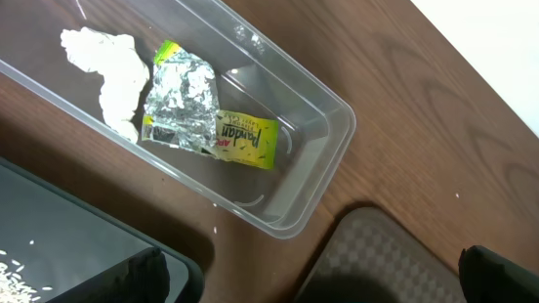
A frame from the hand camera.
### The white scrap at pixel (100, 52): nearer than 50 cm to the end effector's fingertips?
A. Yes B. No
A

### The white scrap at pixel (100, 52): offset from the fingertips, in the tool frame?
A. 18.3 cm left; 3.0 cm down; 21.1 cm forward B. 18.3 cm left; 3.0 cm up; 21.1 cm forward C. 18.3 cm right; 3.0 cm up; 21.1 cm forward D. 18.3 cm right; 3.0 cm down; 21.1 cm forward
B

